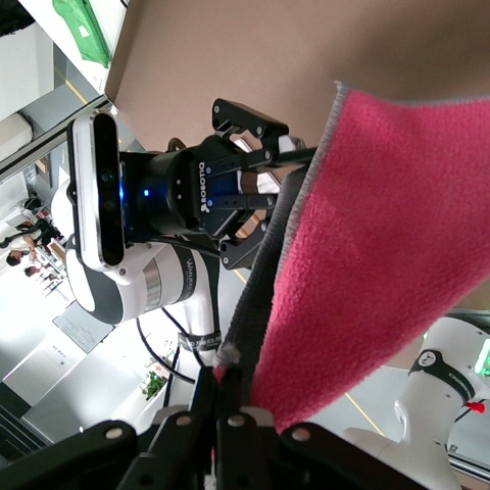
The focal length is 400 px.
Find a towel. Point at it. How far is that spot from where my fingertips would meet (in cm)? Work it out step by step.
Where the fingertips would meet: pixel (222, 390), depth ≈ 16.4 cm
Towel: pixel (422, 194), depth ≈ 19.9 cm
Forward = object depth - fingertip depth = 19.9 - 16.4 = 3.5 cm
Right of the fingertips ≈ 9.9 cm
Down from the fingertips ≈ -8.6 cm
Straight-line distance = √(forward² + right² + down²) = √(3.5² + 9.9² + (-8.6)²) = 13.6 cm
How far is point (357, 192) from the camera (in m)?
0.202
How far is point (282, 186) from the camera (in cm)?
21.7
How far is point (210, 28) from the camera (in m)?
0.740
